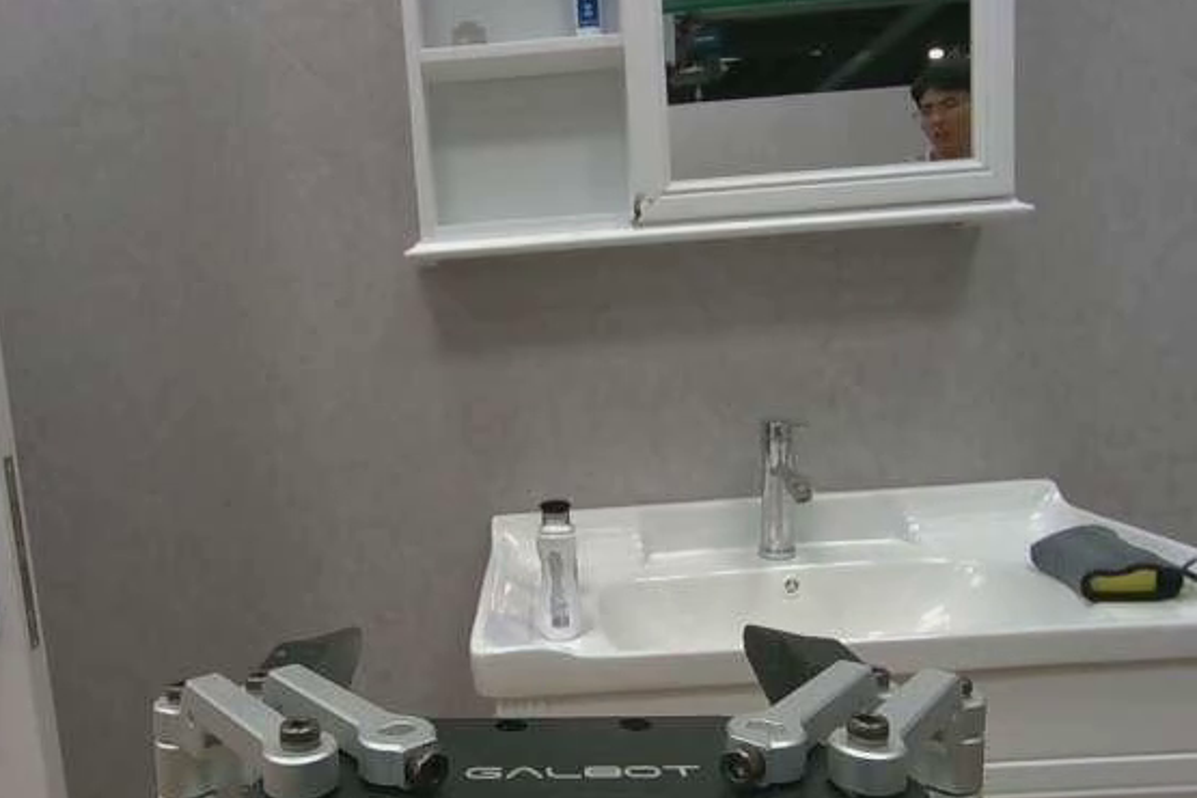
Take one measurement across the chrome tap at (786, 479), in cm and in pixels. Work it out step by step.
True span ≈ 19.4 cm
Opposite edges: (785, 559), (787, 421)
Span in pixels = √((787 - 785)² + (559 - 421)²) = 138 px
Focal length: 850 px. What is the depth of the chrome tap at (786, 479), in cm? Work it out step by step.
Distance = focal length · true span / span in pixels = 850 · 19.4 / 138 = 119.5 cm
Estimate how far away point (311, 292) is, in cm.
122.4
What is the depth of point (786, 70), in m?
1.09
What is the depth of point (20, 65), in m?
1.19
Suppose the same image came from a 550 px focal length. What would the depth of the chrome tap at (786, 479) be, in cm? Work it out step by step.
Distance = focal length · true span / span in pixels = 550 · 19.4 / 138 = 77.3 cm
